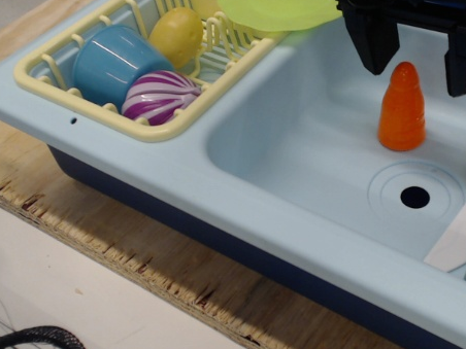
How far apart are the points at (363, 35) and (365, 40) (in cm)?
0.4
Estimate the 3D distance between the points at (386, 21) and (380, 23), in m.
0.003
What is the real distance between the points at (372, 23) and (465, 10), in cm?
5.8
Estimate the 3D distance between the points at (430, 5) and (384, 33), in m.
0.042
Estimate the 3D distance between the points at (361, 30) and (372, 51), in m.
0.017
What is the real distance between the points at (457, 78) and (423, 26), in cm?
3.3
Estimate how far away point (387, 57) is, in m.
0.375
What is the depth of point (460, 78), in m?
0.333
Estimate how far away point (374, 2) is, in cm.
33.9
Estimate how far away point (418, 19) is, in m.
0.329
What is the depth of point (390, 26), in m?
0.366
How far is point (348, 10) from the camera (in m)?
0.339
